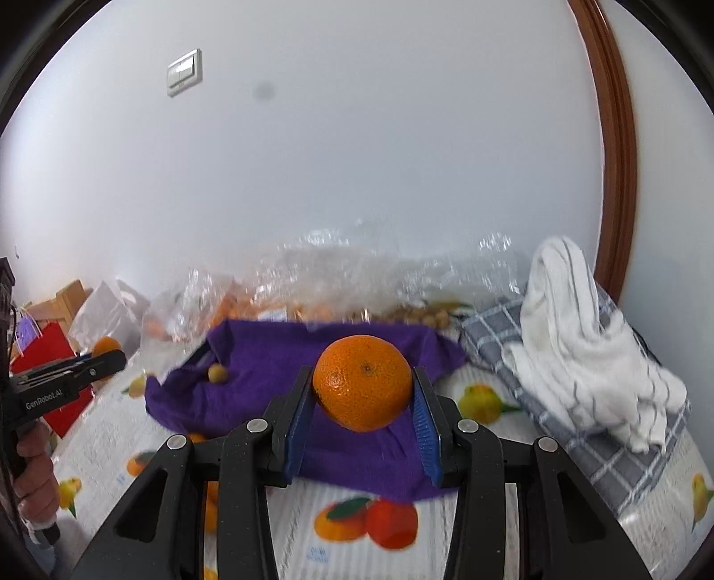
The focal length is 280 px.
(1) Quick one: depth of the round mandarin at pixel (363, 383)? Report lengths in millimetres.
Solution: In this image, the depth of the round mandarin at pixel (363, 383) is roughly 100 millimetres.
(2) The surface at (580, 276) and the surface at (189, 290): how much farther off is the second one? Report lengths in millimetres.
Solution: The camera's distance to the surface at (189, 290) is greater than its distance to the surface at (580, 276) by 206 millimetres.
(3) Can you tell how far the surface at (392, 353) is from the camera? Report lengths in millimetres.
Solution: The estimated depth of the surface at (392, 353) from the camera is 112 millimetres.
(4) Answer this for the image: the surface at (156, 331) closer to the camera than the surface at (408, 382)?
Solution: No
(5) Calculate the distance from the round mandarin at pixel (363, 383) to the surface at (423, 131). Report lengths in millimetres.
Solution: The segment joining the round mandarin at pixel (363, 383) and the surface at (423, 131) has a length of 401 millimetres.
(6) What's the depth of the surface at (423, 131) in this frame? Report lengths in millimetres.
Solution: The picture puts the surface at (423, 131) at a depth of 356 millimetres.
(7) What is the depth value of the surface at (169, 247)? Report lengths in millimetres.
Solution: Relative to the camera, the surface at (169, 247) sits at a depth of 495 millimetres.
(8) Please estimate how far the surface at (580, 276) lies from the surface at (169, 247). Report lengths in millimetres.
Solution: Taking depth into account, the surface at (580, 276) and the surface at (169, 247) are 719 millimetres apart.
